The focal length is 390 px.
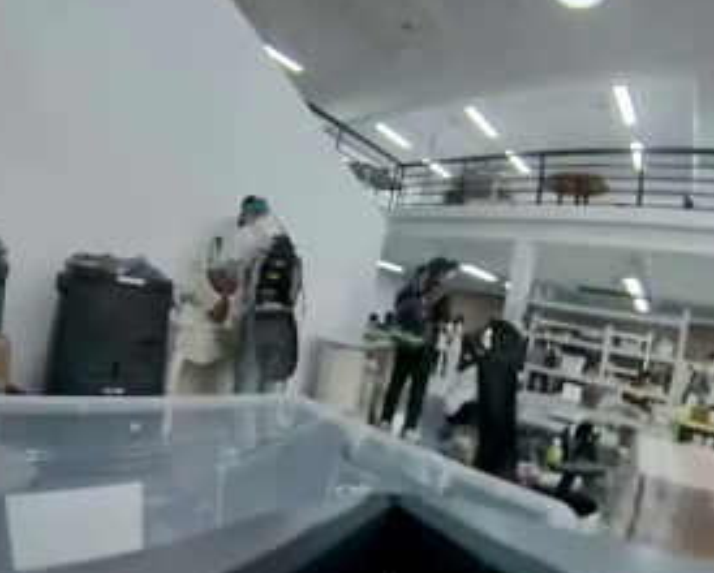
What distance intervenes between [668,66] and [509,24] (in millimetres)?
2626

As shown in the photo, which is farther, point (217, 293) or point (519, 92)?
point (519, 92)

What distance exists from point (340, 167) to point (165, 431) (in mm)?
3562

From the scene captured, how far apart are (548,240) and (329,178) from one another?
9.446 ft

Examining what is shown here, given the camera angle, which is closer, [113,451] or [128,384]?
[113,451]

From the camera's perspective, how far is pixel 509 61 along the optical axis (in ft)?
19.632

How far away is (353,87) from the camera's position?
7933 millimetres

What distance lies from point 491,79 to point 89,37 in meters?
6.312

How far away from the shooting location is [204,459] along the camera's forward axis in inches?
18.16

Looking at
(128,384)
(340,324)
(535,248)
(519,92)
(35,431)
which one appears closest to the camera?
(35,431)

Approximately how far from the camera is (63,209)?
2061mm

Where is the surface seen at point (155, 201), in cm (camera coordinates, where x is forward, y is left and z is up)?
(248.8, 136.4, 57.4)

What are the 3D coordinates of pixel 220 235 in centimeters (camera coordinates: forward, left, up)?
(286.8, 102.6, 38.3)

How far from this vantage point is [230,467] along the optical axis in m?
0.487

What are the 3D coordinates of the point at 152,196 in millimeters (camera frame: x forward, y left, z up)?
(2465, 1372, 605)

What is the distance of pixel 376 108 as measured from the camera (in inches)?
311.75

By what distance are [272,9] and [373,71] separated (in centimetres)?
234.4

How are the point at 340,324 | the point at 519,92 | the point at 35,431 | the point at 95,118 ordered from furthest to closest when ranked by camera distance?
the point at 519,92 → the point at 340,324 → the point at 95,118 → the point at 35,431

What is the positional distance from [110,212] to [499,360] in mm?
2397

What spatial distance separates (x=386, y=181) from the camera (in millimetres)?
6716

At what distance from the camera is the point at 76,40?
1920 millimetres

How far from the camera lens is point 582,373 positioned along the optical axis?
4.578 m

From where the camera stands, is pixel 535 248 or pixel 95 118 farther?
pixel 535 248
